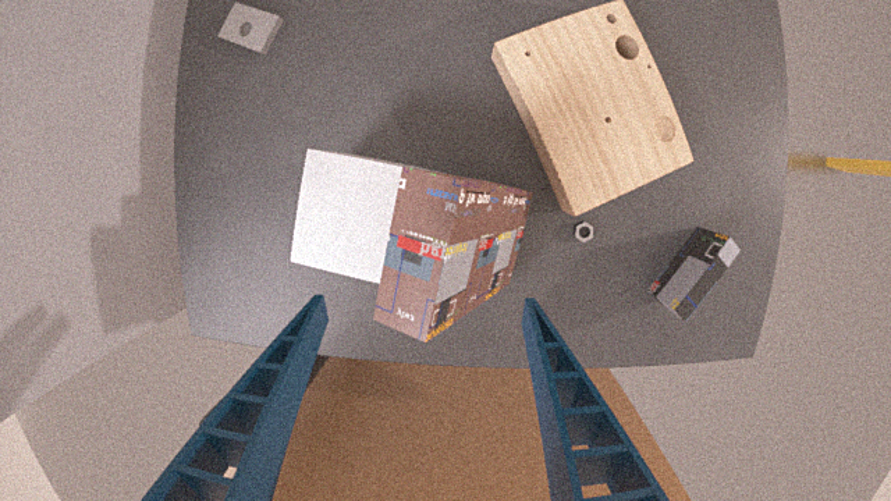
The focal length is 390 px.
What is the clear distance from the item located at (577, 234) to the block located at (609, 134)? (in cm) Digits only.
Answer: 1.6
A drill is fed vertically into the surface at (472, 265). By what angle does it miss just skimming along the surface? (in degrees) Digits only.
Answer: 22
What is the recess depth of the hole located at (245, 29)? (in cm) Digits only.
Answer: 0.7
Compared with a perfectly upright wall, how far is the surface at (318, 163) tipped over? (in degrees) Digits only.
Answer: 90
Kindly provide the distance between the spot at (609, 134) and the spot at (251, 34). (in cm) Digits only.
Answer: 33.5
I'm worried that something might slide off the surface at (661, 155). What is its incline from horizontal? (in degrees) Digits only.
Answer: 0
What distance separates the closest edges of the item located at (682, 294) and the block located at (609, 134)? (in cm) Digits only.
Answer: 7.1
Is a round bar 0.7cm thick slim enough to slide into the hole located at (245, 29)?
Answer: Yes
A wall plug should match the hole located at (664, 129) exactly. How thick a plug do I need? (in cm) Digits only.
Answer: 2.2
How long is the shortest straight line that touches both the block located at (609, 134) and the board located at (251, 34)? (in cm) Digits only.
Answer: 20.3
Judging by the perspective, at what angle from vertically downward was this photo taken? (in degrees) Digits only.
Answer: 12
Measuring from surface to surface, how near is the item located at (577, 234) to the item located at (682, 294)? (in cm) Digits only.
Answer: 8.4
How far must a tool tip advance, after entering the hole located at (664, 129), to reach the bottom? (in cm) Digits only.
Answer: 0.4
